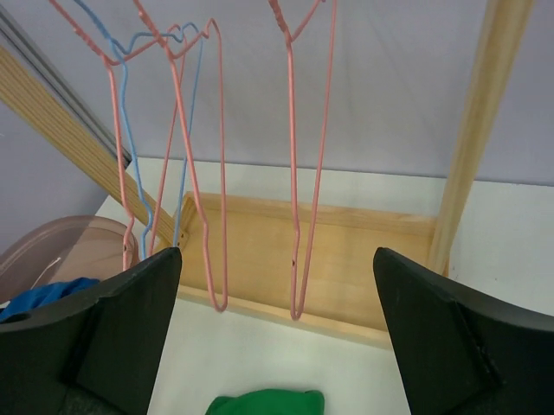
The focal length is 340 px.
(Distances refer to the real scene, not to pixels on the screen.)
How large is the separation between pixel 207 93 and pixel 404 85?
394 mm

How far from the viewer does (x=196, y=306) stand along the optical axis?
0.68 metres

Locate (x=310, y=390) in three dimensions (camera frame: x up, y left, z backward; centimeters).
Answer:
(-28.9, -4.8, -54.2)

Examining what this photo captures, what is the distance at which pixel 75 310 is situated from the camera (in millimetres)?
80

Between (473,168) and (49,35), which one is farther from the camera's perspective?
(49,35)

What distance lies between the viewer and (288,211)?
0.72 meters

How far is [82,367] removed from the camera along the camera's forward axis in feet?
0.25

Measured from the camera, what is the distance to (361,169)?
30.47 inches

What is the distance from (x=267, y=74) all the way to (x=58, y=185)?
0.62 m

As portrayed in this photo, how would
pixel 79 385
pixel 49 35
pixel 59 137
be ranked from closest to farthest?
pixel 79 385
pixel 59 137
pixel 49 35

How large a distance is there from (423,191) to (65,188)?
87.6 cm

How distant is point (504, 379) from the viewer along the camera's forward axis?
6.4cm

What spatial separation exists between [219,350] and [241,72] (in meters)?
0.52

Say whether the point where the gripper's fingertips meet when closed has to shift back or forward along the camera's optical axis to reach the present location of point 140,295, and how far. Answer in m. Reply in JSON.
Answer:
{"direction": "back", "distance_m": 0.043}

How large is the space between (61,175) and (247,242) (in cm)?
52.8

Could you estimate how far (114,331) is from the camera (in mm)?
90

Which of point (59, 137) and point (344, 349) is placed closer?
point (59, 137)

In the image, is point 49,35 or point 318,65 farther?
point 49,35

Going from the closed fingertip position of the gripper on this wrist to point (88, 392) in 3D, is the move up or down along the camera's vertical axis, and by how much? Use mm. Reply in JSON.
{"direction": "down", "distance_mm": 23}

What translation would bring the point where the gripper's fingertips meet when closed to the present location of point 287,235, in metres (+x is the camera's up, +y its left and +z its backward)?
(-0.032, -0.017, -0.570)

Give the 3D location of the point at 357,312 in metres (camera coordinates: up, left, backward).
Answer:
(-0.178, -0.136, -0.592)

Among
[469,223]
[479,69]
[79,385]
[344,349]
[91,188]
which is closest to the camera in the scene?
[79,385]

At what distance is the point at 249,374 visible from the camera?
58.1 cm

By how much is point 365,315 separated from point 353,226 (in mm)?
180

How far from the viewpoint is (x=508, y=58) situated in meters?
0.21

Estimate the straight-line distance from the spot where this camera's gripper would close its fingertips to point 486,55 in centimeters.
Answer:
19.2

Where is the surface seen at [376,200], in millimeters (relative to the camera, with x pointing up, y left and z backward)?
(24, -204, -724)
